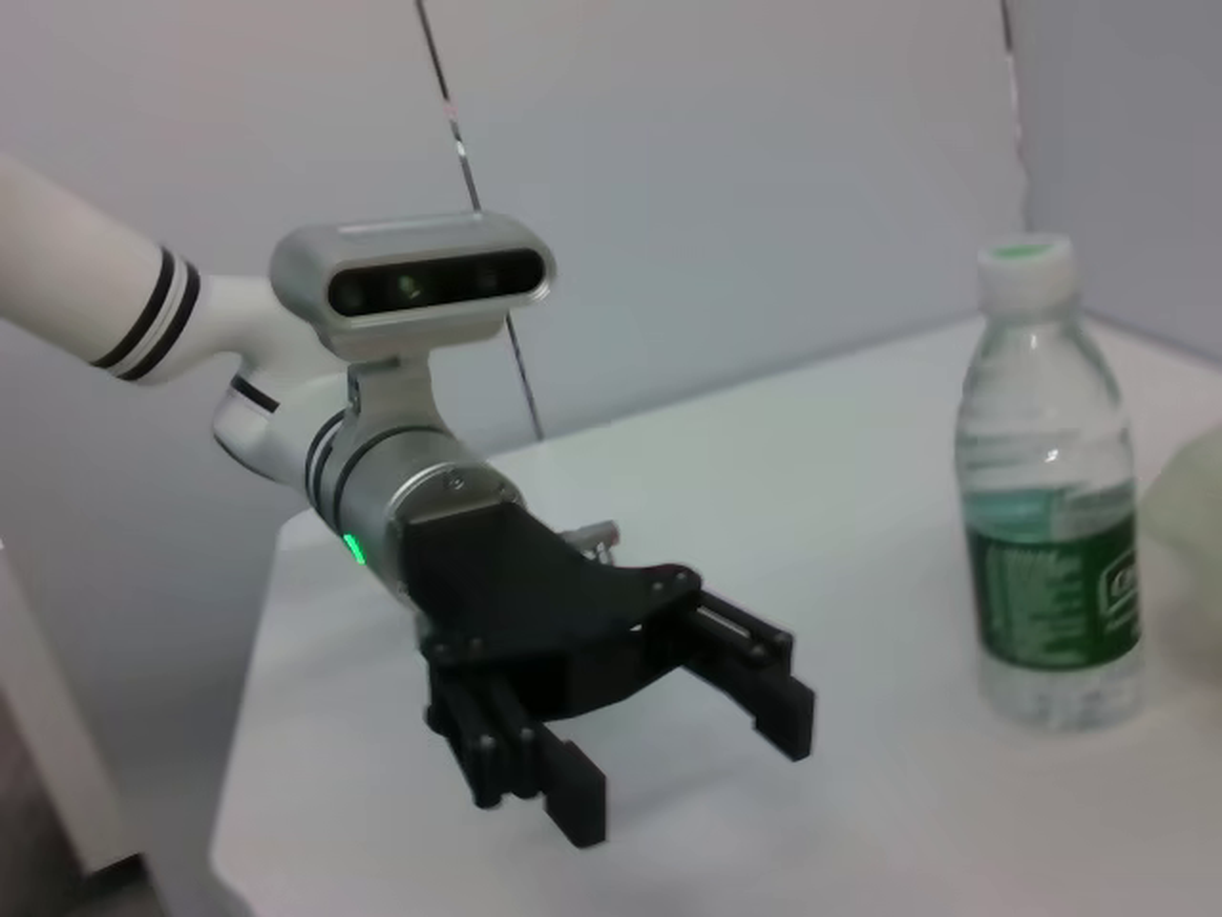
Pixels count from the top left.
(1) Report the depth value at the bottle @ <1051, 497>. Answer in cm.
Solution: Somewhere near 40.0 cm.
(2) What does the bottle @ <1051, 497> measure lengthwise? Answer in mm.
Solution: Maybe 181 mm.
